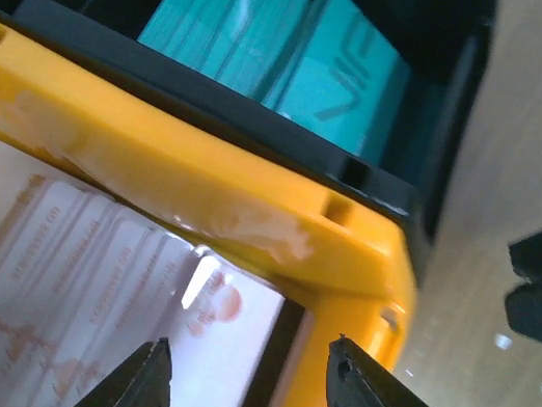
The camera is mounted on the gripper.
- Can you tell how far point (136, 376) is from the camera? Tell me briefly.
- The z-distance from the camera to point (136, 376) is 72 mm.
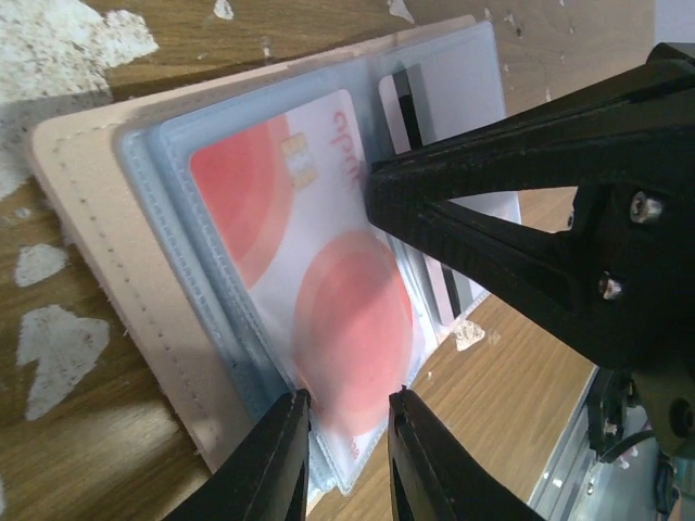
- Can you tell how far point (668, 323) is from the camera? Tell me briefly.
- The z-distance from the camera to point (668, 323) is 94 mm.
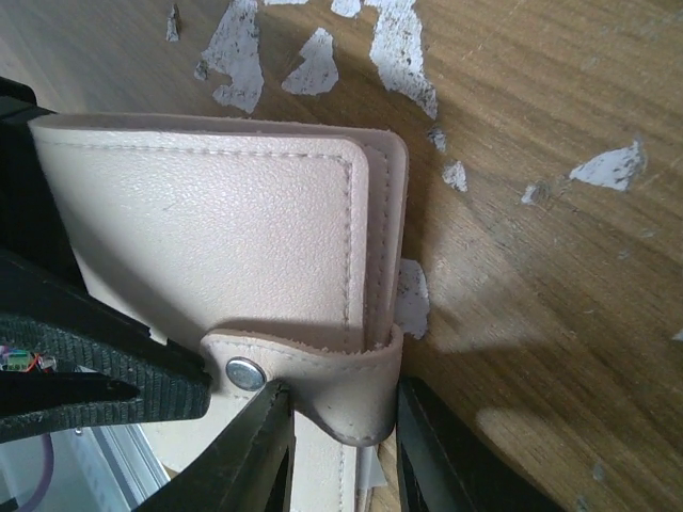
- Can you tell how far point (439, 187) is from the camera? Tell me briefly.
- The z-distance from the camera to point (439, 187) is 82 mm.
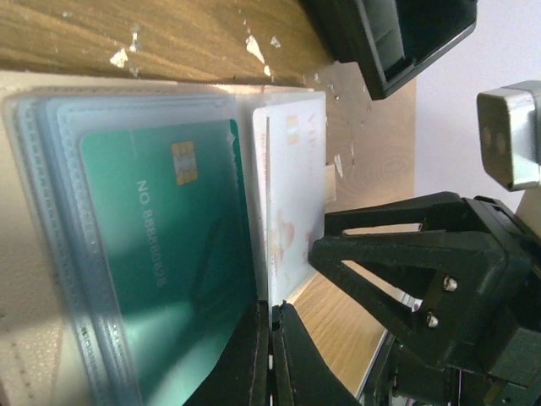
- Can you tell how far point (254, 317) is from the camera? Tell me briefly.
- The z-distance from the camera to point (254, 317) is 82 mm.
